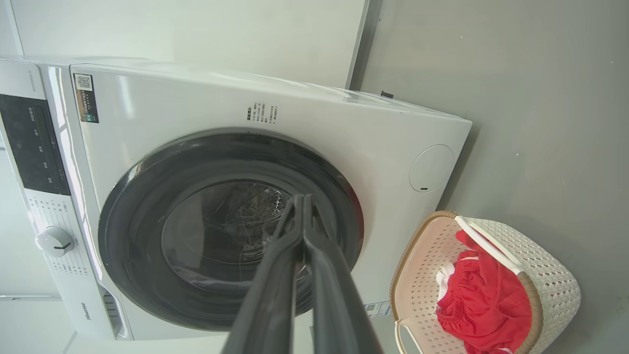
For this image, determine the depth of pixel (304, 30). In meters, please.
0.876
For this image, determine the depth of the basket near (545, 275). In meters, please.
0.289
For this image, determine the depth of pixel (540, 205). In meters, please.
0.392
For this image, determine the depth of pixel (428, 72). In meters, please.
0.667
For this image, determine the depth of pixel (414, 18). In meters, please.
0.730
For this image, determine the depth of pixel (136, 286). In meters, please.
0.459
